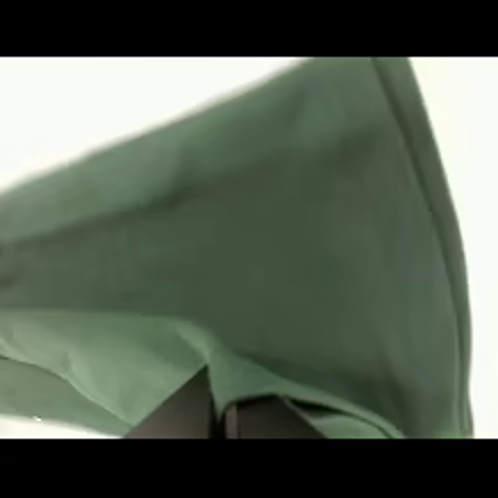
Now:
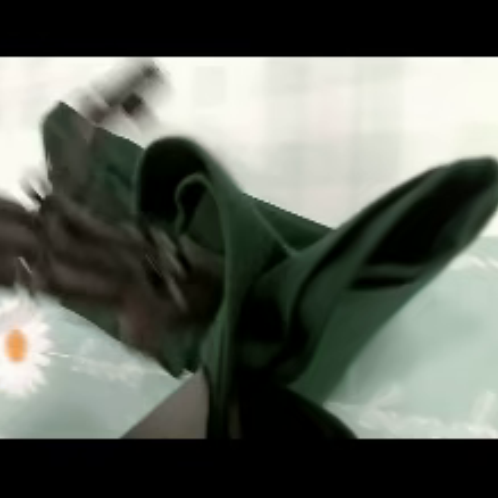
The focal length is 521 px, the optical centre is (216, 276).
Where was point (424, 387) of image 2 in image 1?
out of view
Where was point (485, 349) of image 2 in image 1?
out of view
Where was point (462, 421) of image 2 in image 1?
out of view
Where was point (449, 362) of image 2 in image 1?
out of view
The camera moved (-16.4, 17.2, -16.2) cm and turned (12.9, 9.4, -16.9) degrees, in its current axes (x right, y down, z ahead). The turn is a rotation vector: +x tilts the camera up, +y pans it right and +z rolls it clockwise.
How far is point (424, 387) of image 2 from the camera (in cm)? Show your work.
Match in image 1: out of view, so can't triangulate
Estimated depth ~ 38.8 cm
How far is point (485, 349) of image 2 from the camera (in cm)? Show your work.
Match in image 1: out of view, so can't triangulate
Estimated depth ~ 37.0 cm
